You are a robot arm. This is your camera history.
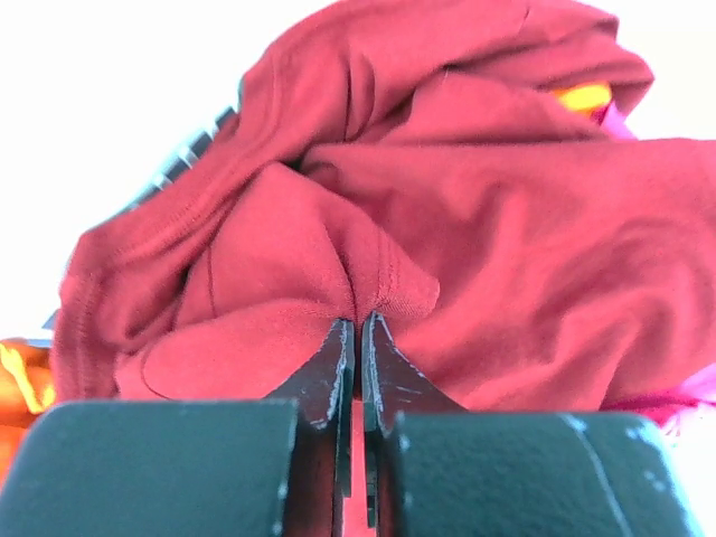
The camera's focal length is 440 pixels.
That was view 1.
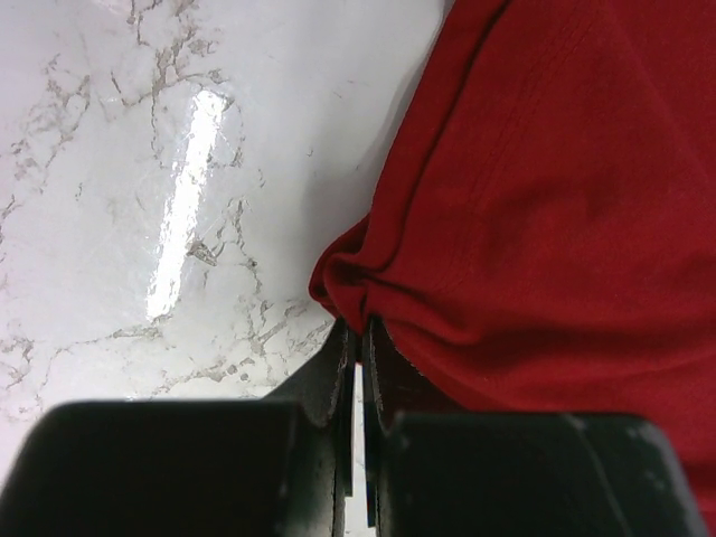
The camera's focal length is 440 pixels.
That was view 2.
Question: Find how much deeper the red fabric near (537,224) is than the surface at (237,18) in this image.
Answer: 28 millimeters.

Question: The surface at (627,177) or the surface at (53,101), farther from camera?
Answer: The surface at (627,177).

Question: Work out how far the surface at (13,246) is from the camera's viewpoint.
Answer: 133 millimeters.

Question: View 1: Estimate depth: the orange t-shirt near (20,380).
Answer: 223 millimeters.

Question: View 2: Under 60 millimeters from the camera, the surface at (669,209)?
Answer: No.

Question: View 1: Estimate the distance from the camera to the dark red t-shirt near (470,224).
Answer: 211 millimeters.

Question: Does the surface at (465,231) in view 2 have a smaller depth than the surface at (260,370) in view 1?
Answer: Yes.

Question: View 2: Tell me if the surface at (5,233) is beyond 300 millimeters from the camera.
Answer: No.

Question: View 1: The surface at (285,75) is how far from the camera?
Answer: 223 millimeters.

